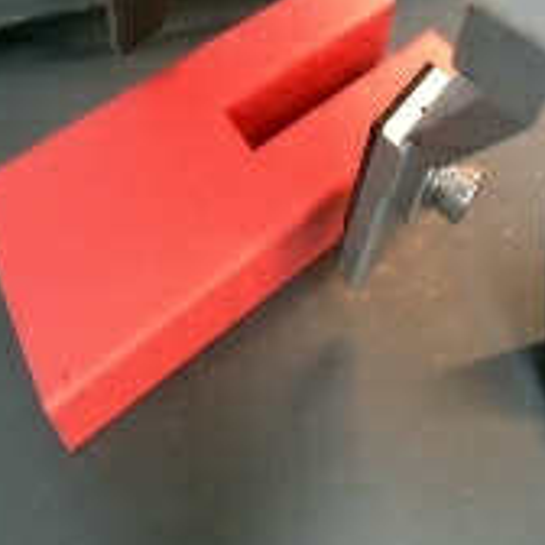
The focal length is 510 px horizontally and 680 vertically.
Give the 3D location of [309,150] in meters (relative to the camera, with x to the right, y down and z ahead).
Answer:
(0.011, -0.027, 0.152)

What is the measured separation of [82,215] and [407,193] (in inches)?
3.35

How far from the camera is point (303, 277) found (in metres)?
0.163

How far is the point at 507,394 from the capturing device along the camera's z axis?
15.3 cm

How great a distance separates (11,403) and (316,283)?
0.094 metres

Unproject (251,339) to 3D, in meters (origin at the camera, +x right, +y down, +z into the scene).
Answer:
(-0.007, 0.015, 0.153)

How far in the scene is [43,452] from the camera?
0.134 m

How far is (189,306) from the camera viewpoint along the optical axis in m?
0.130

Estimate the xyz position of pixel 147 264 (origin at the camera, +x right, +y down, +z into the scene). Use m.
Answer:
(-0.033, -0.002, 0.132)

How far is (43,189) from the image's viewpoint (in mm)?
138

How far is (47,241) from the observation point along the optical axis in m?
0.132

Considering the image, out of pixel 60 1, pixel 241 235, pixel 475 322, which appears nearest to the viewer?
pixel 241 235

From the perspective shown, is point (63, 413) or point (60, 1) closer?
point (63, 413)

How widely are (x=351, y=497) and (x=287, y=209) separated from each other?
0.059m

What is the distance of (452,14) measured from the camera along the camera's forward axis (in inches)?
8.69

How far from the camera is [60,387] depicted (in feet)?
0.383

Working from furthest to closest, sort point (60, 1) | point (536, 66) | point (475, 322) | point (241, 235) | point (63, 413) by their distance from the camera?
point (60, 1) > point (475, 322) > point (241, 235) > point (63, 413) > point (536, 66)

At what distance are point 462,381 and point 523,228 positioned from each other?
0.050 meters

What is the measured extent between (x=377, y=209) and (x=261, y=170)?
0.037 metres

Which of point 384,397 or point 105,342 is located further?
point 384,397

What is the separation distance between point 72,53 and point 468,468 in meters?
0.178

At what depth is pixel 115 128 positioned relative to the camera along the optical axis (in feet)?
0.492

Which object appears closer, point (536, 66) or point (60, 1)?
point (536, 66)
